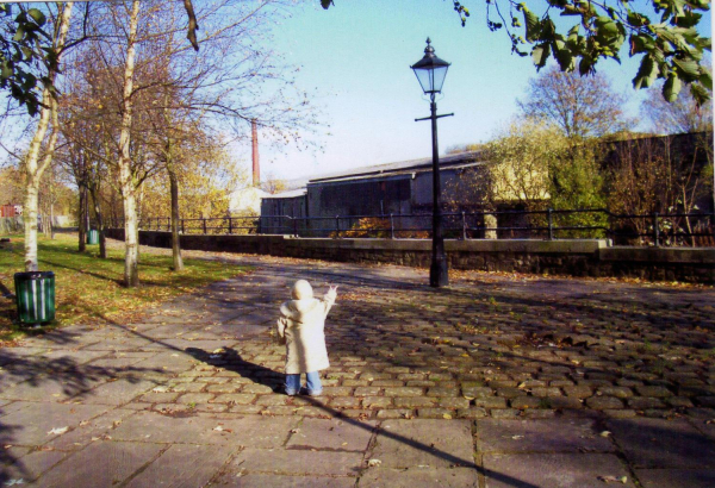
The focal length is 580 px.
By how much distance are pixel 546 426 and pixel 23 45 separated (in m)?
5.38

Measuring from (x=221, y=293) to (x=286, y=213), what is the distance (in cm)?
2052

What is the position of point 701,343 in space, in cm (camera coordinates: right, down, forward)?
(371, 107, 621)

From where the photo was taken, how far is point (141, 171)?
16453 mm

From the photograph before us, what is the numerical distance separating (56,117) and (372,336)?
315 inches

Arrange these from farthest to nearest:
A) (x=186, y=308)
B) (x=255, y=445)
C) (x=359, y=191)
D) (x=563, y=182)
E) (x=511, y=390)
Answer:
(x=359, y=191) > (x=563, y=182) > (x=186, y=308) > (x=511, y=390) > (x=255, y=445)

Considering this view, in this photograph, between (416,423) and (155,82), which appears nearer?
(416,423)

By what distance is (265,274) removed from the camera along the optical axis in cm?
1519

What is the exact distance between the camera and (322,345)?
5.10 m

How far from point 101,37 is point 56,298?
500cm

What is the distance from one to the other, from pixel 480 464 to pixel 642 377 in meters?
2.36

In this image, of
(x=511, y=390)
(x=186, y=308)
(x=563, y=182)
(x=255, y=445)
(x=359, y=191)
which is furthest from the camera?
(x=359, y=191)

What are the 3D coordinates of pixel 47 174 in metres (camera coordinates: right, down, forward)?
(-13.00, -2.92, 24.11)

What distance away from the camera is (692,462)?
338 centimetres

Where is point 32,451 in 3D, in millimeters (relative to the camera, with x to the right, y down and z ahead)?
(-2283, 1462, 4047)

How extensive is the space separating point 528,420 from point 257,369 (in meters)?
2.92

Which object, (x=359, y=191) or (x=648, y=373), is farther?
(x=359, y=191)

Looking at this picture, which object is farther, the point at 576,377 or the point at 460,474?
the point at 576,377

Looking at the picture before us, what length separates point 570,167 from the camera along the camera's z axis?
17.2m

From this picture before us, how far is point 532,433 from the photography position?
3973mm

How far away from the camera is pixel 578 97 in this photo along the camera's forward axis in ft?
80.4

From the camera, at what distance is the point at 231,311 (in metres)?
9.68

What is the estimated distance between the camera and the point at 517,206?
1911 centimetres
